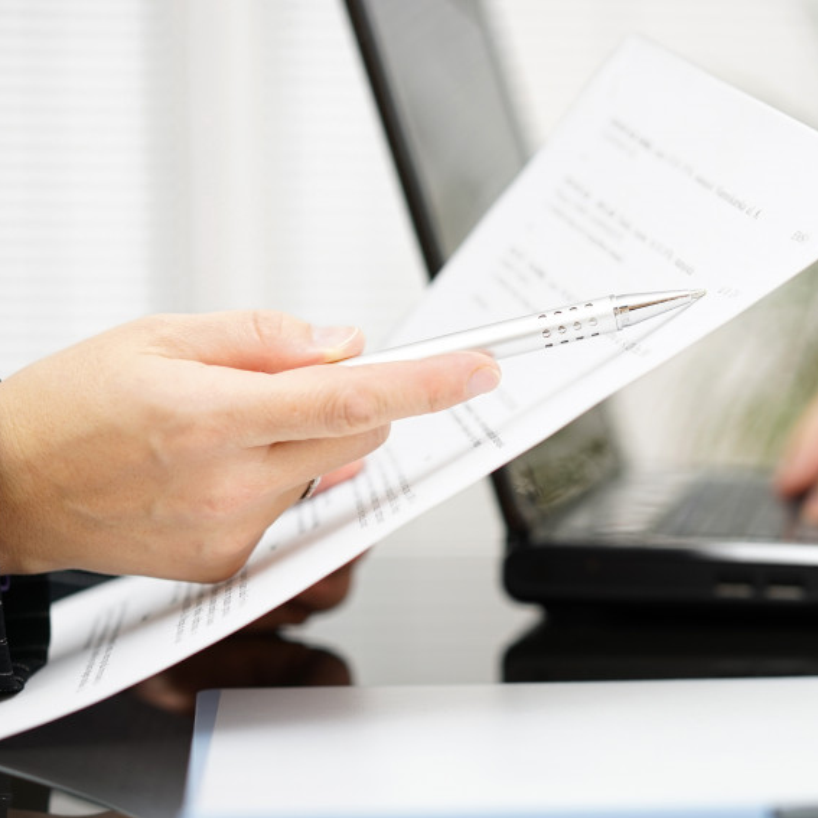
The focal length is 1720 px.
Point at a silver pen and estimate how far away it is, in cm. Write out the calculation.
Position in the image: (541, 326)
Edges: (341, 365), (701, 295)
Size in the image = √((701 − 341)² + (365 − 295)²) = 367 px
Physical size ≈ 8.9 cm
Distance = focal length × physical size / size in the image = 1720 × 8.9 / 367 = 41.7 cm
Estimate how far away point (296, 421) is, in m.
0.409
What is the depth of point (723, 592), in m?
0.567
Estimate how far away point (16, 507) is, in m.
0.446
